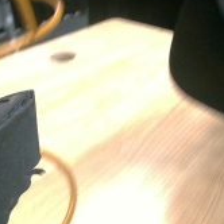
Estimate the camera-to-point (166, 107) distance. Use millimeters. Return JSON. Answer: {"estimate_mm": 420}
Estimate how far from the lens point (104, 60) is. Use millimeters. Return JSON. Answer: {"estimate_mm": 558}
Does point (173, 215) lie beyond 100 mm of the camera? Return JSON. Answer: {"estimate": true}
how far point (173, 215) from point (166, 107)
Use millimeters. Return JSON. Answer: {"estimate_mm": 180}
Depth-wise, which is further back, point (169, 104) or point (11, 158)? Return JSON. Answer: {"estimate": "point (169, 104)"}
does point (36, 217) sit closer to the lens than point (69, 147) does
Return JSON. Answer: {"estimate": true}
